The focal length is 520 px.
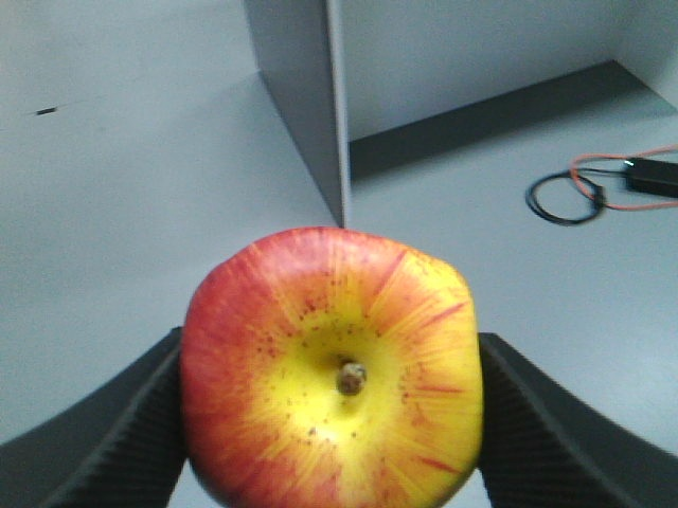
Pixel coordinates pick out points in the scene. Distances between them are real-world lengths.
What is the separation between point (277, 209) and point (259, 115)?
41.1 centimetres

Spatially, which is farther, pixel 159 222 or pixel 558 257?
pixel 159 222

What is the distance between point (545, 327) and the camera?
1.20 m

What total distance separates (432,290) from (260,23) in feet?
4.99

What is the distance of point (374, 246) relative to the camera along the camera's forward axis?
0.11 meters

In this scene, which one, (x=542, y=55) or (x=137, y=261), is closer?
(x=137, y=261)

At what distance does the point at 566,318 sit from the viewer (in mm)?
1209

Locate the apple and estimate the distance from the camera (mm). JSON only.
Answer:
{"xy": [334, 370], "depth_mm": 104}

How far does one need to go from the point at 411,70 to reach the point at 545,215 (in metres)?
0.55

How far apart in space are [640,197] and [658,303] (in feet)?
1.09

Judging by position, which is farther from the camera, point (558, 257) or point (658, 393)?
point (558, 257)

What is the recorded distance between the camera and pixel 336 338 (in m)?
0.10

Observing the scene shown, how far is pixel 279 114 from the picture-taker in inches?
66.60

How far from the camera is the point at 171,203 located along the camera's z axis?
58.38 inches

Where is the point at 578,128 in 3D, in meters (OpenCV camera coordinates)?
(0.730, -0.333, 1.590)

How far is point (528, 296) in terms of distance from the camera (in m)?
1.25

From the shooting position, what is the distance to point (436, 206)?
142.9cm

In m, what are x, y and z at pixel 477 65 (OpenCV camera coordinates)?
(0.420, -0.523, 1.579)
